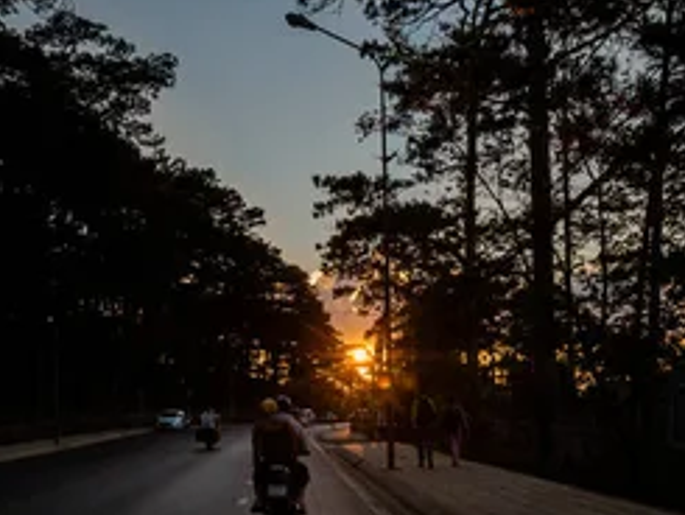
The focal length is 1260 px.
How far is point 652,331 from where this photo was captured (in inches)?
1049

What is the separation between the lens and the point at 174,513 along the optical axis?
18770 millimetres

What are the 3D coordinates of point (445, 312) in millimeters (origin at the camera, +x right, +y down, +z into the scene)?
(2728, 1436, 32952)

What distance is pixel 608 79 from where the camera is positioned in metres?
11.4

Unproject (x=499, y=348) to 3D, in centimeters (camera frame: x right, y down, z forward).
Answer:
(475, 275, 3783)

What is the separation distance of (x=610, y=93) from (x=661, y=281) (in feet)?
51.4

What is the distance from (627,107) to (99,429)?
2615 inches

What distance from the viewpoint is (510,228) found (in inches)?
1309

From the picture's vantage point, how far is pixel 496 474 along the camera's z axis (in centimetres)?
2578

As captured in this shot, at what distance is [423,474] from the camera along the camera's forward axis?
2679 centimetres

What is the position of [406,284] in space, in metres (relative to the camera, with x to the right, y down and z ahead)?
(2.25, 0.93, 43.70)

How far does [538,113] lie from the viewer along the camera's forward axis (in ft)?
41.2

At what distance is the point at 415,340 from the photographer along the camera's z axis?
4167cm

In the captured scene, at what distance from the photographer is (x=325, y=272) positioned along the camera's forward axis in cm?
4821

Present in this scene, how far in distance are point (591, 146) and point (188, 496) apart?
12091mm
